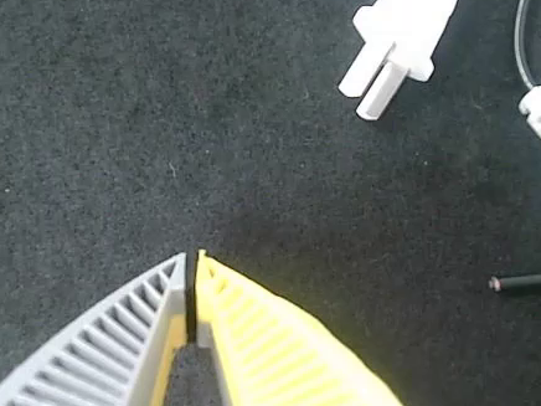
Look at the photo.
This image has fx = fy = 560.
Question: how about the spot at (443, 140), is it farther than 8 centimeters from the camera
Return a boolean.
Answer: true

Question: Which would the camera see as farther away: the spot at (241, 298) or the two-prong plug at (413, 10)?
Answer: the two-prong plug at (413, 10)

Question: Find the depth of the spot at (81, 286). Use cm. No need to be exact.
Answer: approximately 14 centimeters

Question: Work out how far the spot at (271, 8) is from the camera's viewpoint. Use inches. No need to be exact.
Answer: approximately 6 inches

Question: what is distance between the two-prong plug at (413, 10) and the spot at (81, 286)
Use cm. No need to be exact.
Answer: approximately 11 centimeters

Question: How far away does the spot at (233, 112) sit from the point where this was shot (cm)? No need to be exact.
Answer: approximately 15 centimeters

